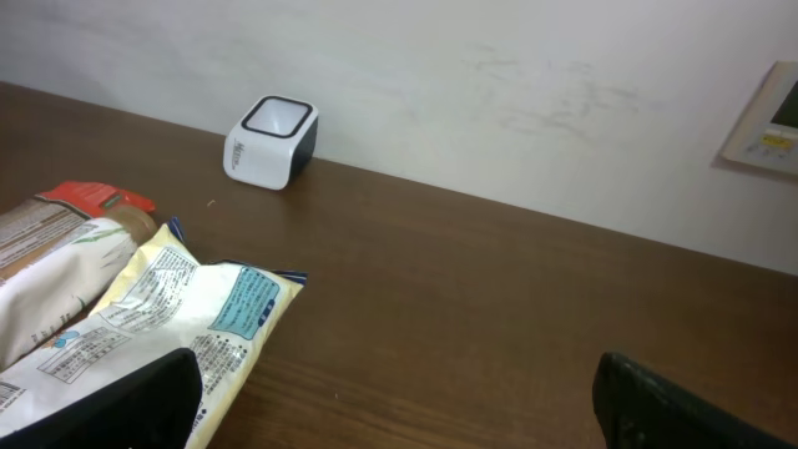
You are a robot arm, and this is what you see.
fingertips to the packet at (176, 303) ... 248 mm
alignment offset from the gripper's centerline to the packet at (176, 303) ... left 157 mm, down 100 mm
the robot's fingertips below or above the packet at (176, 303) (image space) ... below
